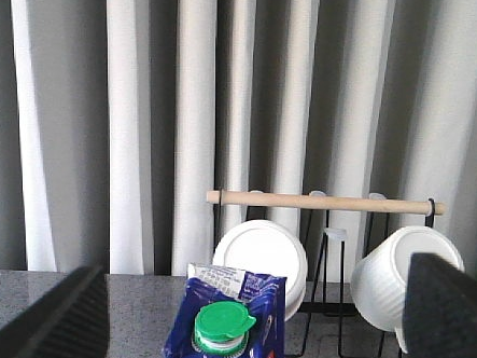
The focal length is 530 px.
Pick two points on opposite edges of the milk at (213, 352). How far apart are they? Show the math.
True size ≈ 7.2 cm
Endpoints: (164, 350), (283, 357)
Apparent size = sqrt((283 - 164)^2 + (357 - 350)^2) = 119 px
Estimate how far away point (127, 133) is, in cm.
64.2
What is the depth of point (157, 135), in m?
0.67
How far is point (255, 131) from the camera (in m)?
0.65
